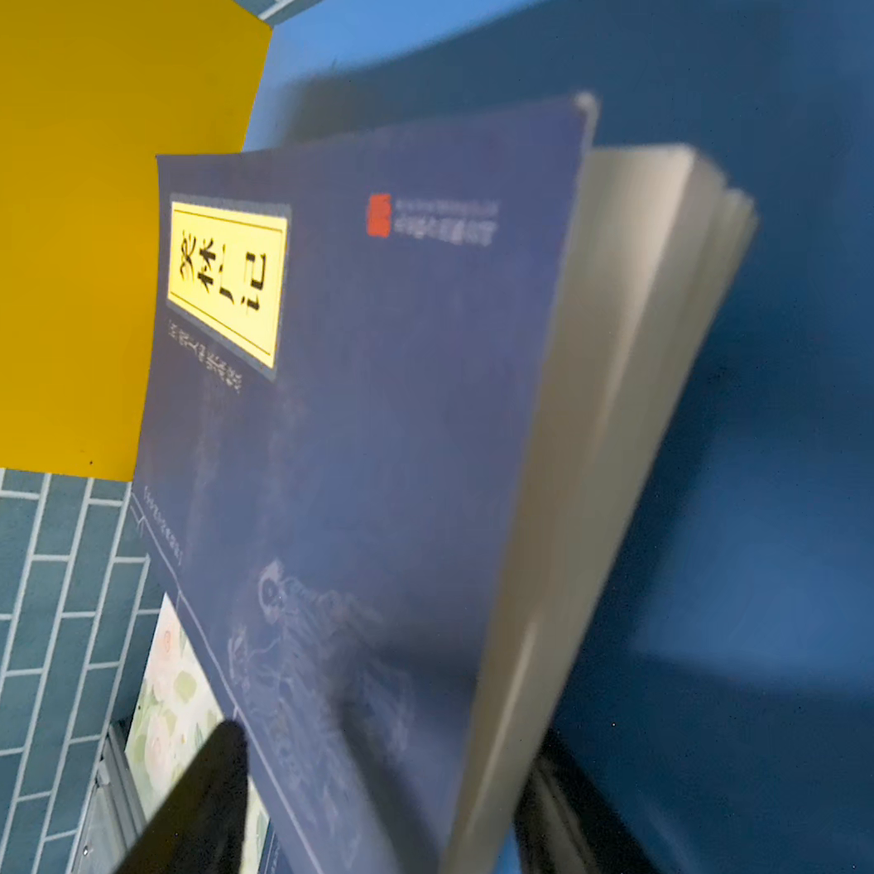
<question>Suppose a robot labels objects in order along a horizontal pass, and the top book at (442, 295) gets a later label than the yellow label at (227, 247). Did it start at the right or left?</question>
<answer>left</answer>
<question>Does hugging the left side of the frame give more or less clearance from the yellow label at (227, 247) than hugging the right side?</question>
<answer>less</answer>
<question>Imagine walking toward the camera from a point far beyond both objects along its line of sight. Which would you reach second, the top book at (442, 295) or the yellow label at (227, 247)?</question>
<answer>the top book</answer>
